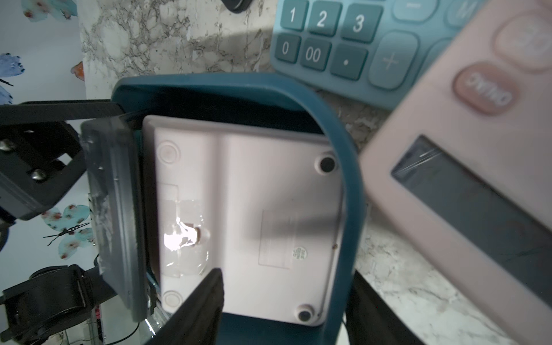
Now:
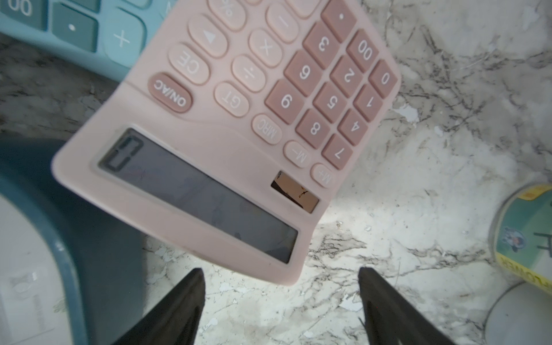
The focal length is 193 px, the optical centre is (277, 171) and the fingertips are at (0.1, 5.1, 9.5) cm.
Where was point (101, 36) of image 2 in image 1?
[367, 64]
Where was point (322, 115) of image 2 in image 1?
out of view
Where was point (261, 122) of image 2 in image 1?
out of view
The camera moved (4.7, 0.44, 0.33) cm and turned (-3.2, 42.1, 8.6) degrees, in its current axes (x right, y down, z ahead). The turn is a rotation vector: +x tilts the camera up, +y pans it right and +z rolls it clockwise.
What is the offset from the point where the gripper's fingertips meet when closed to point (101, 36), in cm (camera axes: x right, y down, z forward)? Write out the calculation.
Same point in image 1: (367, 64)
Lens distortion: small
Corrected for the turn = (367, 64) rotated by (3.2, -42.1, -8.6) degrees = (200, 51)
Parallax in x = 200 - 101 = 99 px
Pixels from centre = 200 - 277 = -77 px
Depth = (focal length × move right - pixels from centre × move ahead) / parallax = (193 × 4.7 - (-77) × 0.33) / 99 = (907.1 - (-25.41)) / 99 = 932.51 / 99 = 9.4 cm
Right of the camera ≈ -8.6 cm
Down from the camera ≈ -6.1 cm
Offset = (right, down, depth) - fingertips = (-8.6, -6.1, 9.4) - (0.1, 5.1, 9.5) = (-8.7, -11.2, -0.1) cm
Would the fingertips close on that exact spot? no
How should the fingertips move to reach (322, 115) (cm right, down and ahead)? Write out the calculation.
Same point in image 1: out of view, so can't triangulate
Estimated depth ≈ 9.5 cm
Right of the camera ≈ 2.2 cm
Down from the camera ≈ -2.6 cm
Offset = (right, down, depth) - fingertips = (2.2, -2.6, 9.5) - (0.1, 5.1, 9.5) = (2.1, -7.7, 0.0) cm
Would the fingertips close on that exact spot? no
